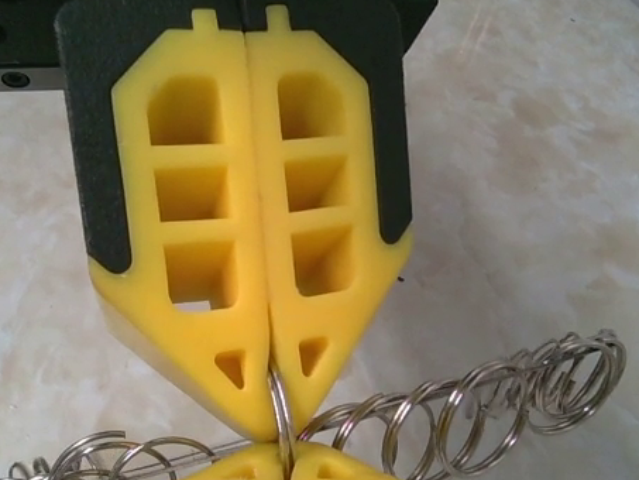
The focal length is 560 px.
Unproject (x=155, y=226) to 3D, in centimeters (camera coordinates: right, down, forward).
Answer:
(-2.4, -0.2, 7.9)

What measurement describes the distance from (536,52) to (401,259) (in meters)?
0.48

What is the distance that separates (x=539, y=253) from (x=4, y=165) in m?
0.34

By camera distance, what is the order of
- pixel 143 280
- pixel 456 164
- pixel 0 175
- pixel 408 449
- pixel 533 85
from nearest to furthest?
pixel 143 280 → pixel 408 449 → pixel 0 175 → pixel 456 164 → pixel 533 85

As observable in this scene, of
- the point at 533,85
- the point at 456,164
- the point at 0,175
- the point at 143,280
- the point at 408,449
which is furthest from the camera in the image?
the point at 533,85

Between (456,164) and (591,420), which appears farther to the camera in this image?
(456,164)

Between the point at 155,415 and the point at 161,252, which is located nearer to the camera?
the point at 161,252

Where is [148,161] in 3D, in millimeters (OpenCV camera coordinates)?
(-24, -11, 79)

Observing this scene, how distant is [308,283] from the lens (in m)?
0.11

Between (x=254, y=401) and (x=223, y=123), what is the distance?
42 mm

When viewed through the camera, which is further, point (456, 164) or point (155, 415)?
point (456, 164)

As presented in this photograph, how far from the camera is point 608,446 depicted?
28.8cm

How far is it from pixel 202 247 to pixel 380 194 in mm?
30

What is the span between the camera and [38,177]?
33.4 cm

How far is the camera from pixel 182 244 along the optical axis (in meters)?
0.08

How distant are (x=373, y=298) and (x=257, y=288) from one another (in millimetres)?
20

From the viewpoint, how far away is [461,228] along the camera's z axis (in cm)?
36.5

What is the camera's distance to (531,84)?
47.5 cm

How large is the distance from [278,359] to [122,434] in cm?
19.1

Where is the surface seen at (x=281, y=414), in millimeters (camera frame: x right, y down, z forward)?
(-6, 27, 84)

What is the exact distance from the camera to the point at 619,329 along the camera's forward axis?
1.101 feet

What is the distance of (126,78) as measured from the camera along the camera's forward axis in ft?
0.26

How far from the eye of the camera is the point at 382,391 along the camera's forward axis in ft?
0.94
